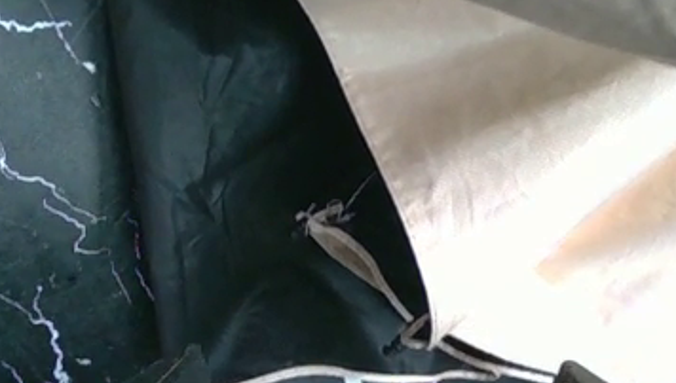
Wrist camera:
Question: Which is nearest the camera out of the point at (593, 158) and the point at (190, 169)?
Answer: The point at (593, 158).

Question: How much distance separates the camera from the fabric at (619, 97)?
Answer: Approximately 16.0 cm.

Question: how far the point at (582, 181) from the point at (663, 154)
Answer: Approximately 2.4 cm.

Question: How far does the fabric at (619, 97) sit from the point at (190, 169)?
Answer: Approximately 9.5 cm.

